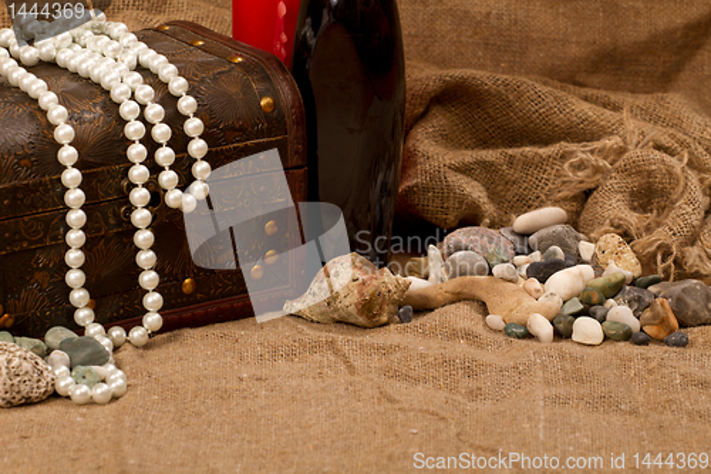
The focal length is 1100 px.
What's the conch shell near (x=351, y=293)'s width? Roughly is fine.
6 cm
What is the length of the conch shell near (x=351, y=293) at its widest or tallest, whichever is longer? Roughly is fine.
11 cm
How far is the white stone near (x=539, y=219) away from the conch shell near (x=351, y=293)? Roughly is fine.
23 cm
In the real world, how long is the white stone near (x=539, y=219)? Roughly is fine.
5 cm
